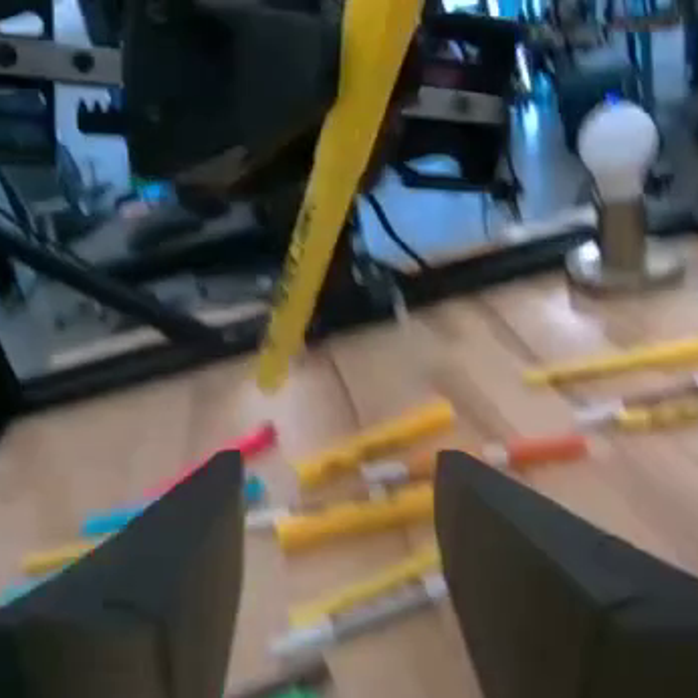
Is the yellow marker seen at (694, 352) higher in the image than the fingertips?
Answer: yes
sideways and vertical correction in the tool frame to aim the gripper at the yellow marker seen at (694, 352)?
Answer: right by 27.4cm; down by 9.2cm
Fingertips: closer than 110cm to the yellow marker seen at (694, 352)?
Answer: yes
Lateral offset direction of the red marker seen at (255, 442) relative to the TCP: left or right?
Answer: left
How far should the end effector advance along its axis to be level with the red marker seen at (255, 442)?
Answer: 34.8cm
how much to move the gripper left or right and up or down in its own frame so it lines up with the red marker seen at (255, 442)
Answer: left by 3.2cm; down by 17.0cm
